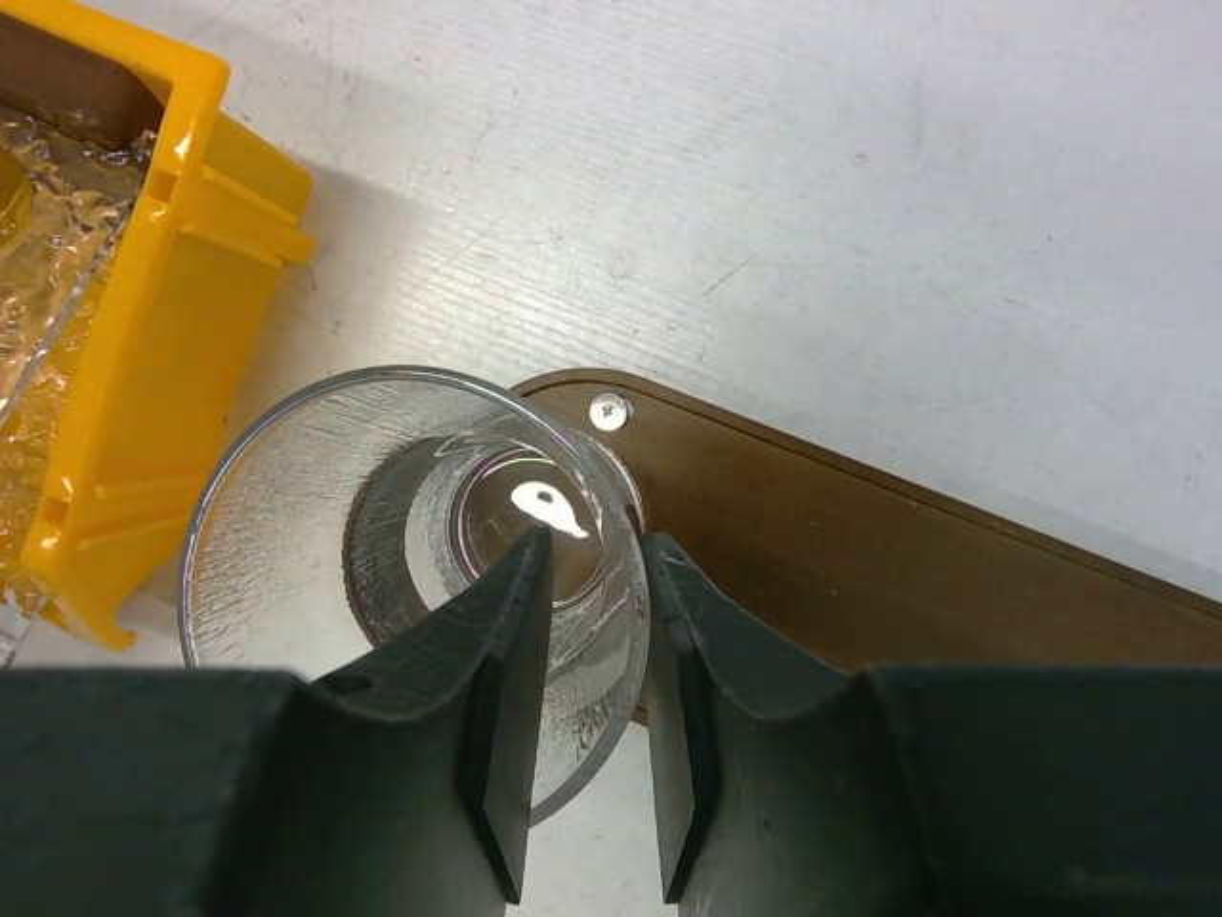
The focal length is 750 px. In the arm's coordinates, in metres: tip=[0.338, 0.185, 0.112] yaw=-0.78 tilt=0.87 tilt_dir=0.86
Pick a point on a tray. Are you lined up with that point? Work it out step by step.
Tray: at (860, 554)
Going straight down, the gripper lands at: (624, 509)
Gap right in the image ≈ 0.073 m
Gap up in the image ≈ -0.011 m
Image right, in the arm's axes = (cos(yaw), sin(yaw)) = (cos(-0.78), sin(-0.78)) = (0.711, -0.703)
Image up, in the arm's axes = (-sin(yaw), cos(yaw)) = (0.703, 0.711)
Move = gap right × image right + gap up × image up = 0.073 × (0.711, -0.703) + (-0.011) × (0.703, 0.711) = (0.044, -0.059) m
New position = tip + move = (0.338, 0.185) + (0.044, -0.059) = (0.382, 0.126) m
Length of the move = √(0.044² + (-0.059)²) = 0.074 m
Lined up (within 0.02 m)? 0.074 ≥ 0.02, so no
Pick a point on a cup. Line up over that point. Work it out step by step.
Cup: at (287, 554)
Going straight down, the gripper lands at: (624, 509)
Gap right in the image ≈ -0.076 m
Gap up in the image ≈ -0.006 m
Image right, in the arm's axes = (cos(yaw), sin(yaw)) = (cos(-0.78), sin(-0.78)) = (0.711, -0.703)
Image up, in the arm's axes = (-sin(yaw), cos(yaw)) = (0.703, 0.711)
Move = gap right × image right + gap up × image up = -0.076 × (0.711, -0.703) + (-0.006) × (0.703, 0.711) = (-0.058, 0.049) m
New position = tip + move = (0.338, 0.185) + (-0.058, 0.049) = (0.280, 0.234) m
Length of the move = √((-0.058)² + 0.049²) = 0.076 m
Lined up before the move (within 0.02 m)? 0.076 ≥ 0.02, so no
